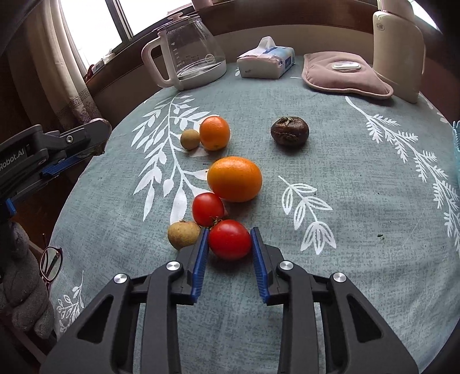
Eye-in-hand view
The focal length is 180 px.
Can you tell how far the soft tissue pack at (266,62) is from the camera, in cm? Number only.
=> 27.3
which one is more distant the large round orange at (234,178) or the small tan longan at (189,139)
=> small tan longan
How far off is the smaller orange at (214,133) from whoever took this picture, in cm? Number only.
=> 18.1
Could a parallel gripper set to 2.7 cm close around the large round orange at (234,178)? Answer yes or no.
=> No
